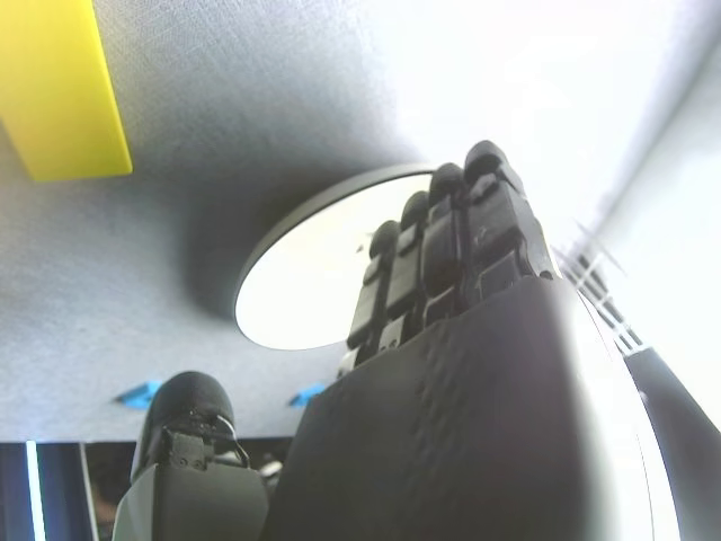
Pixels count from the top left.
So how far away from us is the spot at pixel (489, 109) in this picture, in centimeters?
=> 21.4 cm
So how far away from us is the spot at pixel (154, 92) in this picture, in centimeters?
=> 12.7 cm
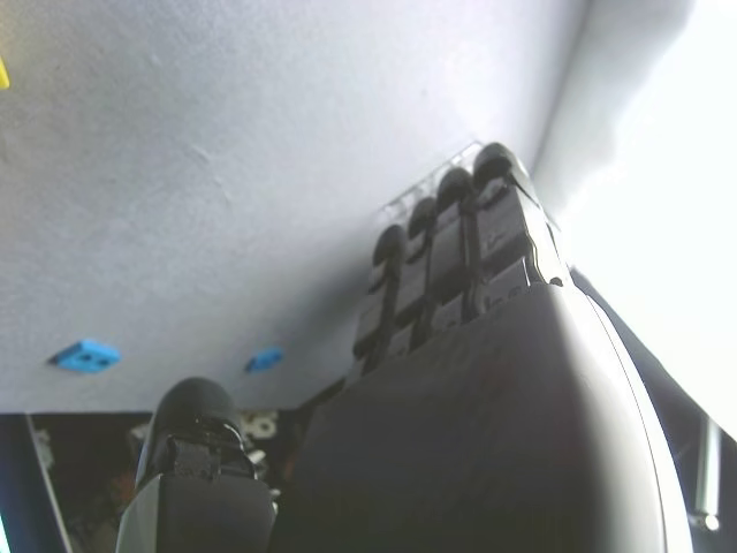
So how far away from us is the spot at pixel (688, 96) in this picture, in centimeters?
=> 31.7 cm
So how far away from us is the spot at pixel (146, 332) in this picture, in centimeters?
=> 32.9 cm
